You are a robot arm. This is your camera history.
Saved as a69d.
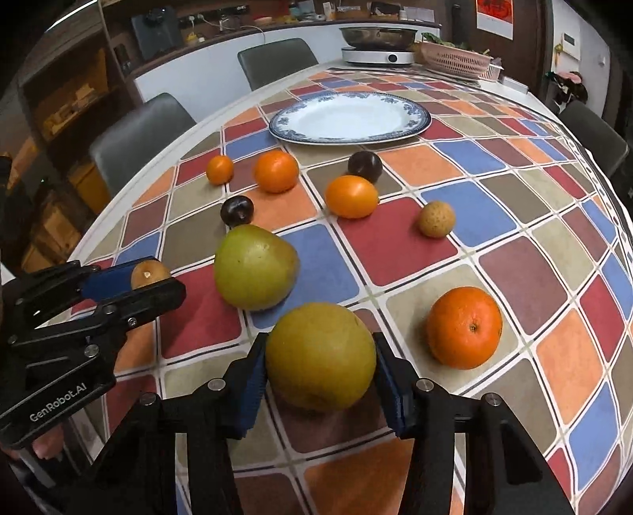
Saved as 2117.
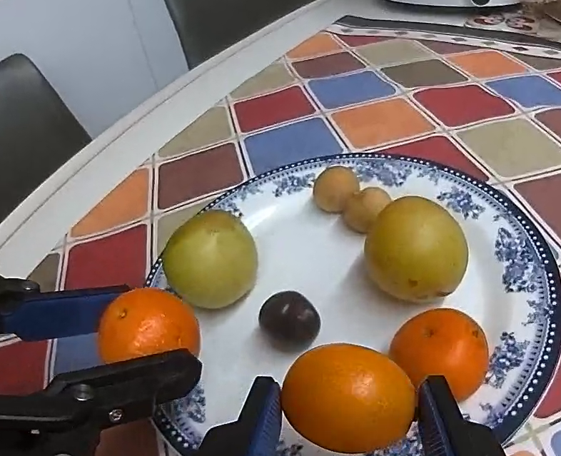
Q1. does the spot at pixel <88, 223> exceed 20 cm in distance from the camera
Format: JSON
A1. {"answer": true}

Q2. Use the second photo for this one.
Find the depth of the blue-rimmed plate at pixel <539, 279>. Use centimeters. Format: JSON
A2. {"answer_cm": 18.3}

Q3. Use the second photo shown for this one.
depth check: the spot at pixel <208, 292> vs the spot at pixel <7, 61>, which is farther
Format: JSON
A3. {"answer": "spot at pixel <7, 61>"}

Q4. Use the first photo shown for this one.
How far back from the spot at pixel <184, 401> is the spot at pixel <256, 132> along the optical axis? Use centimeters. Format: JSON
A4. {"answer_cm": 23.8}

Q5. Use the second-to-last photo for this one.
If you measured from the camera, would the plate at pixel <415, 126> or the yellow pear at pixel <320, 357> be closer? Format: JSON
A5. {"answer": "yellow pear"}

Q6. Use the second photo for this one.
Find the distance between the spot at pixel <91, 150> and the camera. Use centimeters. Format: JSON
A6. {"answer_cm": 43.7}

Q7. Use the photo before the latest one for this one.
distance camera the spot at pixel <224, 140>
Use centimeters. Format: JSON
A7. {"answer_cm": 31.5}

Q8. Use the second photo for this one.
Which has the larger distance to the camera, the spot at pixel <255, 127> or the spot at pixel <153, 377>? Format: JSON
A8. {"answer": "spot at pixel <255, 127>"}

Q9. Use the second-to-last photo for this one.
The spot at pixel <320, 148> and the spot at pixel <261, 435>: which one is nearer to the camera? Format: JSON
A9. {"answer": "spot at pixel <261, 435>"}

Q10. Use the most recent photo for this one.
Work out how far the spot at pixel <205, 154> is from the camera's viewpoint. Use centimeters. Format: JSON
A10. {"answer_cm": 36.3}

